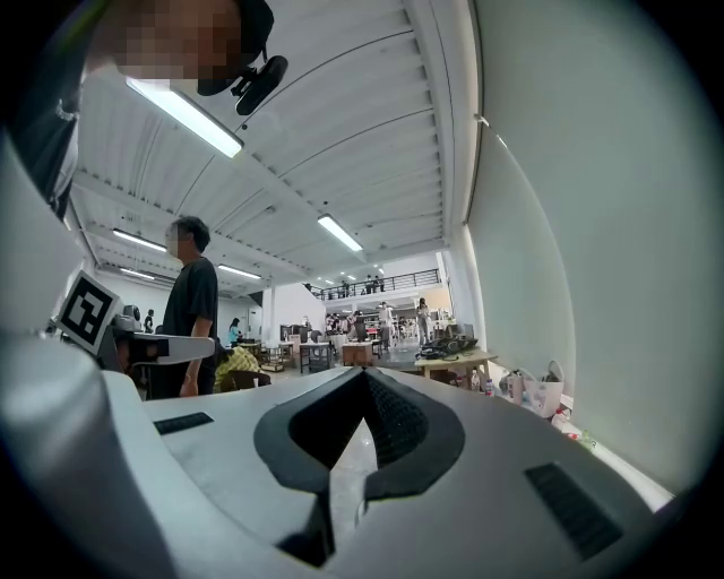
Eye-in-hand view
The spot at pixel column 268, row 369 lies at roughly thirteen feet from the camera.
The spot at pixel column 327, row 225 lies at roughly seven feet from the camera.
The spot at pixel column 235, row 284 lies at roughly sixteen feet from the camera.
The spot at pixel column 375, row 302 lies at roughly seventeen feet from the camera.
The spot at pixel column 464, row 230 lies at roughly eight feet from the camera.
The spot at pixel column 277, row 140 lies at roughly four feet from the camera.
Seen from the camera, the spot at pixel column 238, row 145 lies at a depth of three feet.
